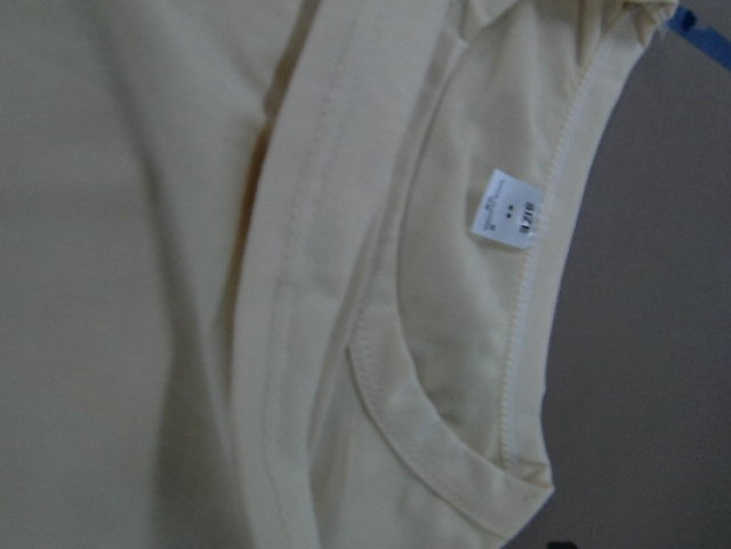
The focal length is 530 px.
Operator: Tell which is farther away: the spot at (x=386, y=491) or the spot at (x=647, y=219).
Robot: the spot at (x=647, y=219)
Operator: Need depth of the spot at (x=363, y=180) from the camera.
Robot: 0.153 metres
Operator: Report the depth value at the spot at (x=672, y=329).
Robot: 0.205 metres
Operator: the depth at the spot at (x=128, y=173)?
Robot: 0.130 metres
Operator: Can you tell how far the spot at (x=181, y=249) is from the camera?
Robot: 0.135 metres
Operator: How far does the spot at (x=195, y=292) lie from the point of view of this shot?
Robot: 0.138 metres
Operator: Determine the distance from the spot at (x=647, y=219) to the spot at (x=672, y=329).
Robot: 0.045 metres
